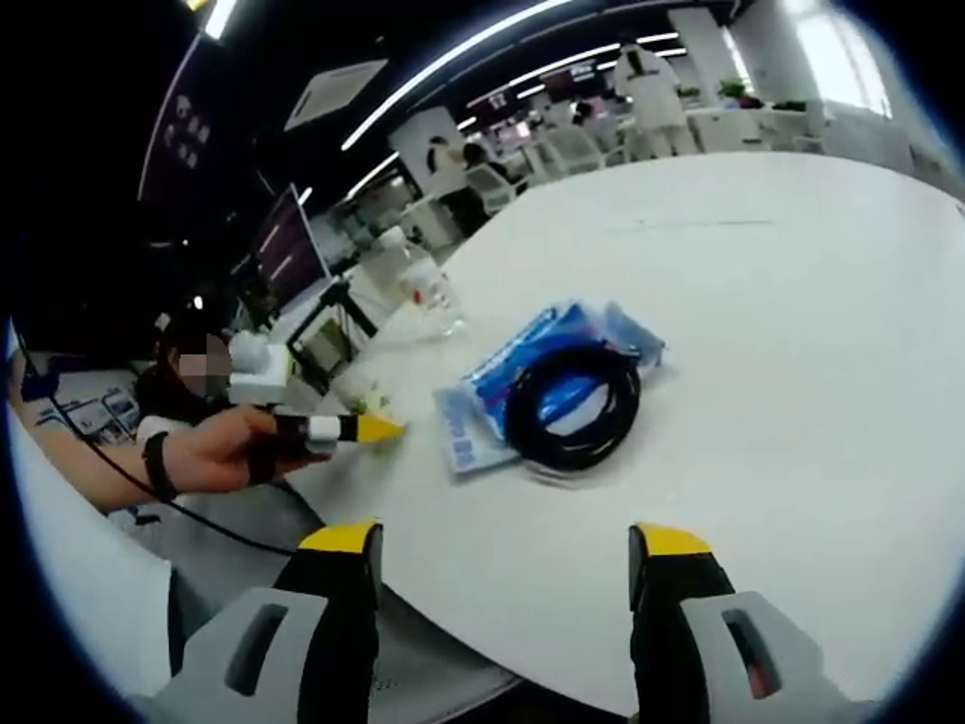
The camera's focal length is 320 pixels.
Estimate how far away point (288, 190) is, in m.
0.474
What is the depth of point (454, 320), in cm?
46.5
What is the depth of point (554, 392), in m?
0.269
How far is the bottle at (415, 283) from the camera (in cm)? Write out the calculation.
Physical size ≈ 6.4 cm
Opposite edges: (402, 293), (440, 268)
Size in pixels = √((440 − 402)² + (293 − 268)²) = 45 px
Distance from the camera = focal length × physical size / size in pixels = 320 × 6.4 / 45 = 45.5 cm
